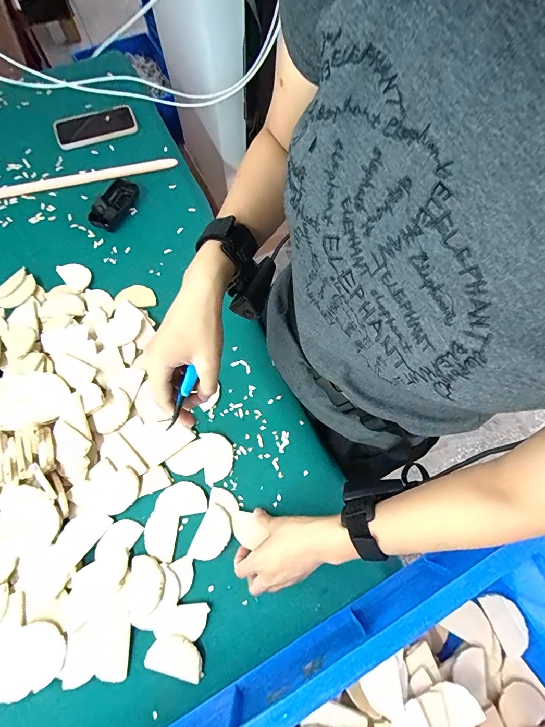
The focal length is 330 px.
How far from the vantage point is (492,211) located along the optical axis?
143mm

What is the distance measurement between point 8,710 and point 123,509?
9.35 inches

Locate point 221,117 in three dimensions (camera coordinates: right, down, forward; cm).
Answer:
(-13.3, -64.5, 85.6)

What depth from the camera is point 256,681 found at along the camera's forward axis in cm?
38.6

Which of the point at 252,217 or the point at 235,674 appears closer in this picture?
the point at 252,217

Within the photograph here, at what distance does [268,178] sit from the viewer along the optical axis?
316 mm

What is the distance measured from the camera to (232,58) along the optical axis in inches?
28.52

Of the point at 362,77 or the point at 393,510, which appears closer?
the point at 362,77

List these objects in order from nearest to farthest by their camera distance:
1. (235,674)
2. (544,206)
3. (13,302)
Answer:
1. (544,206)
2. (235,674)
3. (13,302)

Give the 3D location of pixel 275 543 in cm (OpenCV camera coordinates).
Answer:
(0.4, 20.4, 37.1)

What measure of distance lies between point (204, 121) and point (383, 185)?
0.896 m

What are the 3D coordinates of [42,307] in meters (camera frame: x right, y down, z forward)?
(-0.377, -0.092, 0.537)

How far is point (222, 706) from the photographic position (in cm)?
37.5

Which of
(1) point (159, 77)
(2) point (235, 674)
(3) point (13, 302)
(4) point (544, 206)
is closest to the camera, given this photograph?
(4) point (544, 206)

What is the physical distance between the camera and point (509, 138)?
0.422 feet

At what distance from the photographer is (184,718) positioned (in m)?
0.379

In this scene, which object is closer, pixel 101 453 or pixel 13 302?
pixel 101 453

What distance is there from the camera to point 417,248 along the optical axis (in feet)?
0.560

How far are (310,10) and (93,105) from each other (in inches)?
28.29

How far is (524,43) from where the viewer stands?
118 mm

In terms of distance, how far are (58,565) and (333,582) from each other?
358 mm

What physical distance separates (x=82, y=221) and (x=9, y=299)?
188 mm

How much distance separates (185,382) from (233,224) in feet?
0.488
